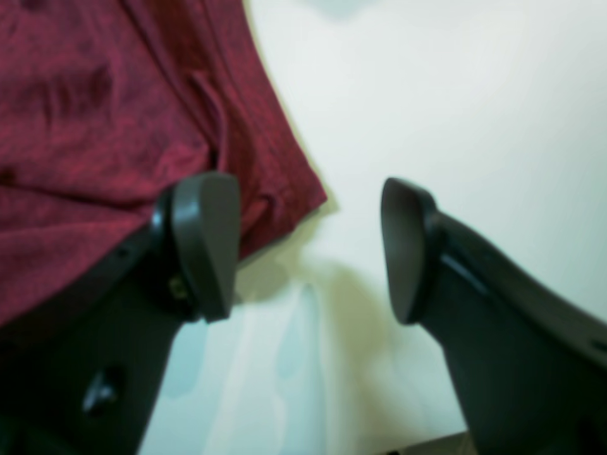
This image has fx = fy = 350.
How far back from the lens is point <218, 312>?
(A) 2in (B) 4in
B
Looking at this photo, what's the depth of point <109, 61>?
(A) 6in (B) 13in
A
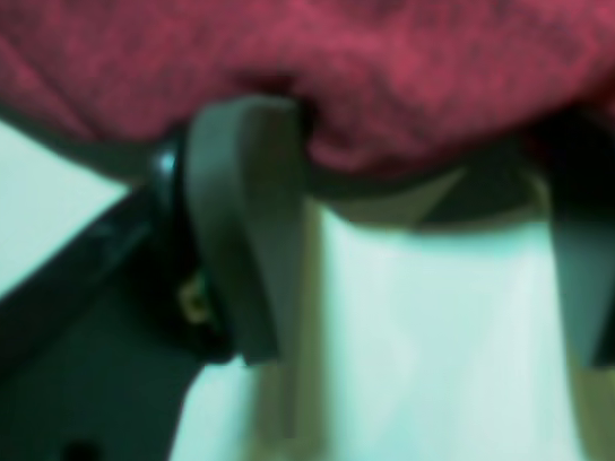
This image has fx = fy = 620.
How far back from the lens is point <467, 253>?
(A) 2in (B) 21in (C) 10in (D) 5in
D
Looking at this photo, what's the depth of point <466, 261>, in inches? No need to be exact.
5in
